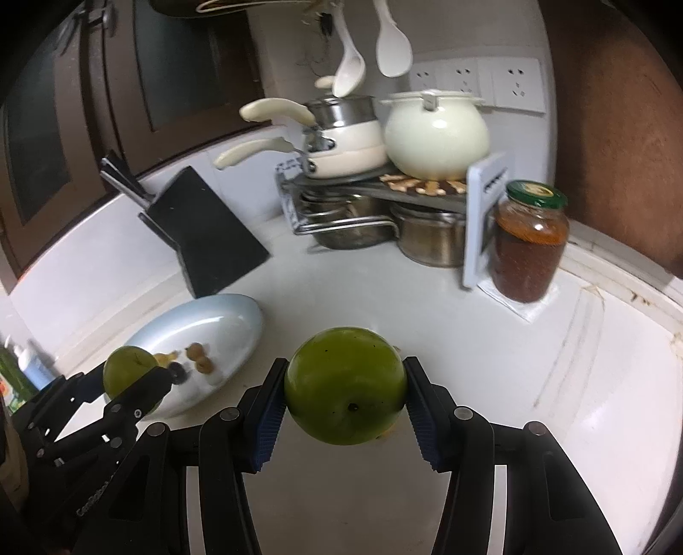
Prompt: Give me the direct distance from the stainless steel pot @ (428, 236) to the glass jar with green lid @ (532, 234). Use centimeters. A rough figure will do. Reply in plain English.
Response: It comes to 15 centimetres.

